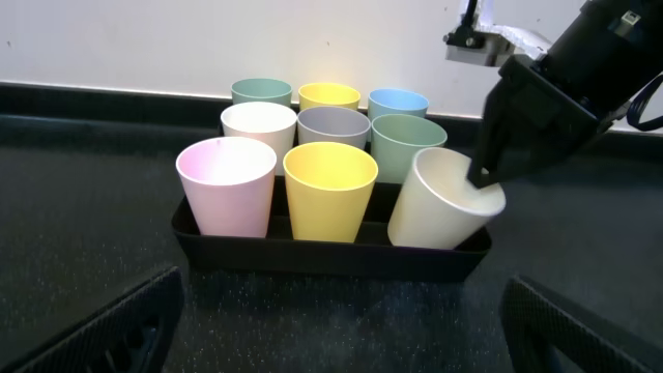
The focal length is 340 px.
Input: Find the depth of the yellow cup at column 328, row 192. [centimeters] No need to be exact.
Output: 25cm
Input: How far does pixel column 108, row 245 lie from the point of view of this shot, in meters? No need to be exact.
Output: 0.31m
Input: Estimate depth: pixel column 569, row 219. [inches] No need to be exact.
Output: 16in
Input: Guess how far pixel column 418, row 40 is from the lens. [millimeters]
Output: 505mm
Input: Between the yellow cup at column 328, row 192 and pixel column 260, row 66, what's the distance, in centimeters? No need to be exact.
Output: 35cm
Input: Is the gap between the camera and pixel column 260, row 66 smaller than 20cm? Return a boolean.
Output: False
